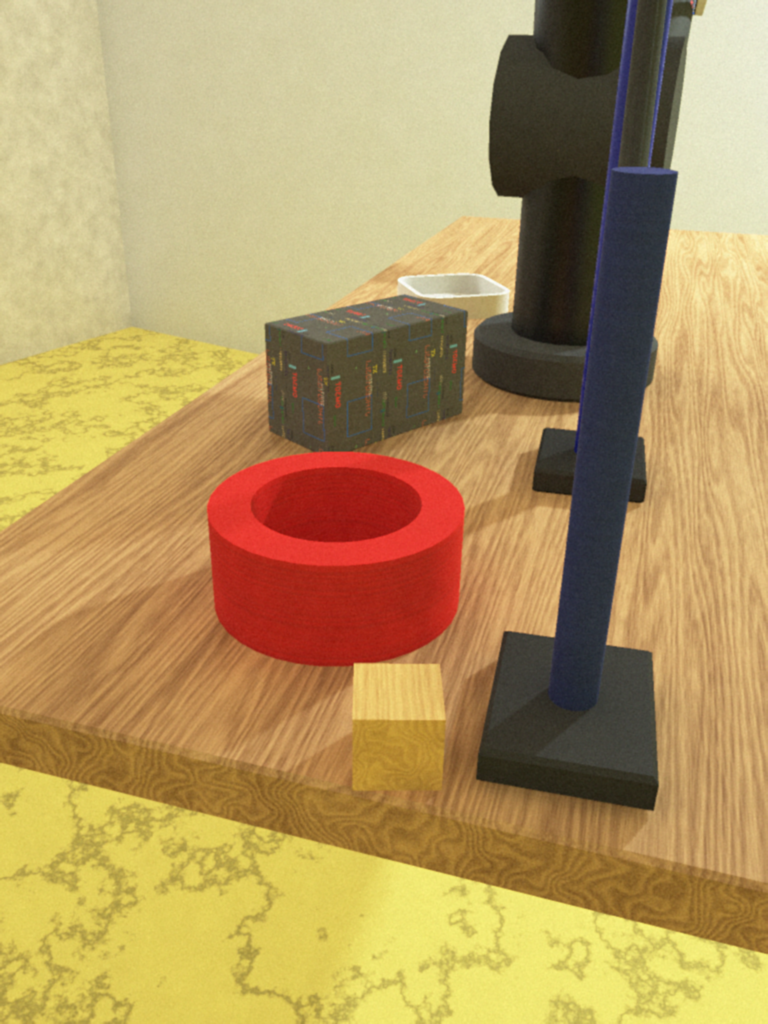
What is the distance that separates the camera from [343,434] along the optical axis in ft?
1.859

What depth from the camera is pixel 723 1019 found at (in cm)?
120.2

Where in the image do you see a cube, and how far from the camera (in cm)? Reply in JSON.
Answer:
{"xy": [398, 727], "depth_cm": 29.9}

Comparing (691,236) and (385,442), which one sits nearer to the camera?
(385,442)

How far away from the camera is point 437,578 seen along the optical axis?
37.8 cm

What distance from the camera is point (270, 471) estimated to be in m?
0.430

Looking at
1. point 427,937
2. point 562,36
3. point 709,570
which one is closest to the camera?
point 709,570

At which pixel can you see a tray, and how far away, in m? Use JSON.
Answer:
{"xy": [459, 287], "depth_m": 0.954}

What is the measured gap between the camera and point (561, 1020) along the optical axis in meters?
1.197

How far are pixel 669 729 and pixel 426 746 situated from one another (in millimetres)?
101

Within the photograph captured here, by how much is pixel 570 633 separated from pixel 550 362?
37.3cm

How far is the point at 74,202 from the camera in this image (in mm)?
3738

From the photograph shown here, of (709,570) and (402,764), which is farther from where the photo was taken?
(709,570)

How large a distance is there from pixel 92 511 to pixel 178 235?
3.586 meters

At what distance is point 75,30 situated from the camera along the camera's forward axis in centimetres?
354.1

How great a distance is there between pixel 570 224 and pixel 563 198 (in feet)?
0.060

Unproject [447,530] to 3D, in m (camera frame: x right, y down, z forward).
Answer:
(0.027, 0.008, 0.380)

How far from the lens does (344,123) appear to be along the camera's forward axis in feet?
10.503

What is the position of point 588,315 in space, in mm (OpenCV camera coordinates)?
(149, -144, 663)
